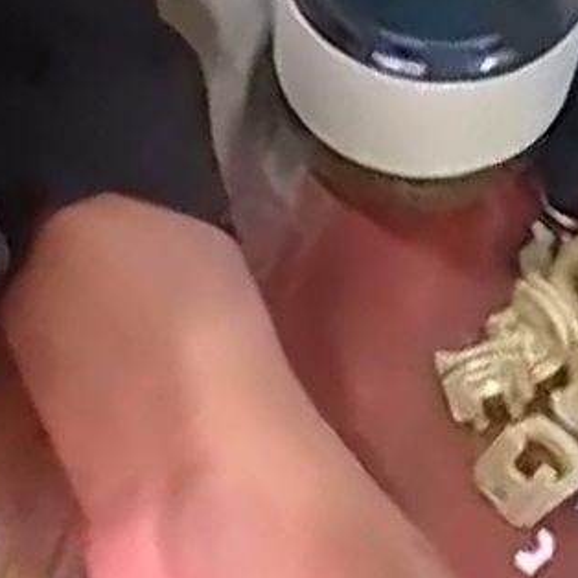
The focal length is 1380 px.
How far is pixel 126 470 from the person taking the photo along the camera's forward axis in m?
0.27

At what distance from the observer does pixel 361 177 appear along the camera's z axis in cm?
37.1

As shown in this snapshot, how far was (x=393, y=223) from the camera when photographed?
370 mm

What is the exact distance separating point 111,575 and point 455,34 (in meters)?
0.14

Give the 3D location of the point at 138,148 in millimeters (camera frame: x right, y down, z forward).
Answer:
(-32, -30, 296)

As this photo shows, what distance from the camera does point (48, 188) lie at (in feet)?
0.97

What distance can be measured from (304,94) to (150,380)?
0.11m

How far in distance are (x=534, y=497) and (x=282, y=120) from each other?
124mm

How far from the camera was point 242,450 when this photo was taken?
0.26 m

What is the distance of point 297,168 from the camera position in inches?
14.83

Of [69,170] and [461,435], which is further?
[461,435]

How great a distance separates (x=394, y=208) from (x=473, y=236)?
0.02 m

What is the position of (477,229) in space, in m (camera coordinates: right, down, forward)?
(0.051, -0.016, 0.370)

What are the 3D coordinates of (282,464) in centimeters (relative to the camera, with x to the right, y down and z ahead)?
(-0.1, 3.3, 25.5)

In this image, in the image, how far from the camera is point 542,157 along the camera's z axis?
37.3 cm

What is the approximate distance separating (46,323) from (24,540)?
6.3cm

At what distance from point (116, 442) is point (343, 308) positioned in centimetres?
11.2

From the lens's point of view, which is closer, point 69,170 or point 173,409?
point 173,409

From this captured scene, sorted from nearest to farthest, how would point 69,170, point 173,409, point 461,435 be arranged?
point 173,409
point 69,170
point 461,435

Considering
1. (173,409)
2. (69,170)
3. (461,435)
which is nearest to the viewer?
(173,409)

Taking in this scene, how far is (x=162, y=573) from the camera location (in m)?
0.27

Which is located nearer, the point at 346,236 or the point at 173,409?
the point at 173,409

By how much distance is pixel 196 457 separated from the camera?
26.2 cm
